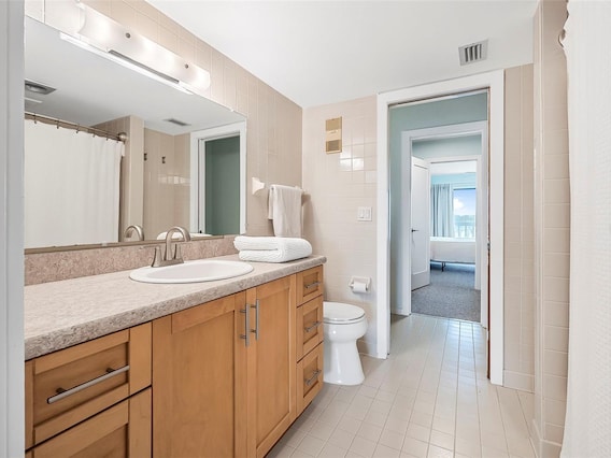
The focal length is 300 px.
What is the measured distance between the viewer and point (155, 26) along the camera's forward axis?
4.63ft

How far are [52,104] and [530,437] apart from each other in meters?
2.57

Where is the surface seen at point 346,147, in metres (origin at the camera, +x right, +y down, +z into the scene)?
(0.35, -0.68, 2.48)

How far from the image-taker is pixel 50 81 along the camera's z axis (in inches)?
42.4

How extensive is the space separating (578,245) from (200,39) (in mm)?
1980

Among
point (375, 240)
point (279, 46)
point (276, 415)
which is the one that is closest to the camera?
point (276, 415)

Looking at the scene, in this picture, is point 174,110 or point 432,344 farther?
point 432,344

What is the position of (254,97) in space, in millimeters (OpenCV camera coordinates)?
(-354, -913, 2046)

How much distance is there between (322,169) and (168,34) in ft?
4.76

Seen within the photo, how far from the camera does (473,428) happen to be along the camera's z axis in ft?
5.06

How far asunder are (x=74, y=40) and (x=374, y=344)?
252 cm

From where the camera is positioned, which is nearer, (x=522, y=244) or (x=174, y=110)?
(x=174, y=110)

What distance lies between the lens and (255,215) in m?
2.08

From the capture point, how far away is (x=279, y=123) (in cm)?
231

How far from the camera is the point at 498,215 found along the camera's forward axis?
1969mm

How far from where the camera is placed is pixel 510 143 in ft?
6.40

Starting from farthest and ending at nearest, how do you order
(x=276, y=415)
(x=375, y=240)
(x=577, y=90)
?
(x=375, y=240) → (x=276, y=415) → (x=577, y=90)

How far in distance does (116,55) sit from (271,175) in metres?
1.16

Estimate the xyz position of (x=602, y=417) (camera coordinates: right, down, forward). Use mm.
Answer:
(774, 492, 775)

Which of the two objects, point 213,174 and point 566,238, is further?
point 213,174

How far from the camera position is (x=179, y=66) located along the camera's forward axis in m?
1.49

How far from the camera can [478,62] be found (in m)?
1.92

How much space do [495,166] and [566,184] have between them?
71 centimetres
